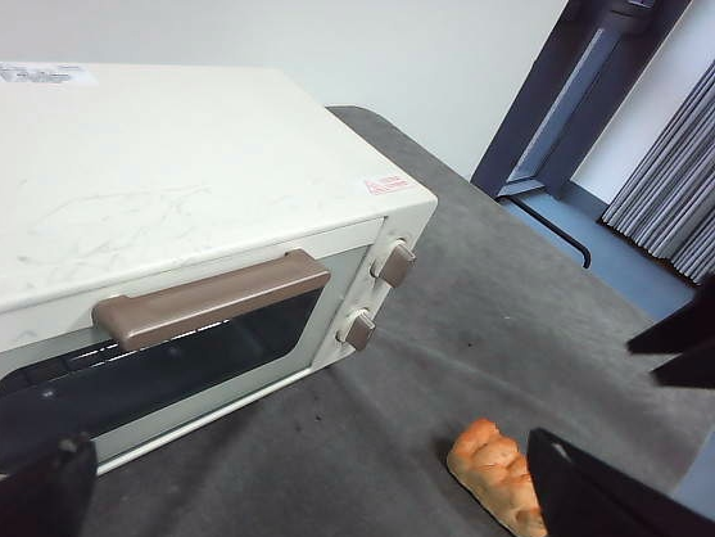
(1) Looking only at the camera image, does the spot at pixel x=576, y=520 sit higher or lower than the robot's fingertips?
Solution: Lower.
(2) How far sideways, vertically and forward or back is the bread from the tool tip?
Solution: Right by 5.9 in, then down by 9.0 in, then forward by 11.6 in.
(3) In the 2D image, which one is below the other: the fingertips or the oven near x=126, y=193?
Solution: The fingertips.
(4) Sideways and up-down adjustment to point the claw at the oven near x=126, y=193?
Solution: Left by 3.9 in, then up by 0.8 in.
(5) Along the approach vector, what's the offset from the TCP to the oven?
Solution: ~8.1 in.
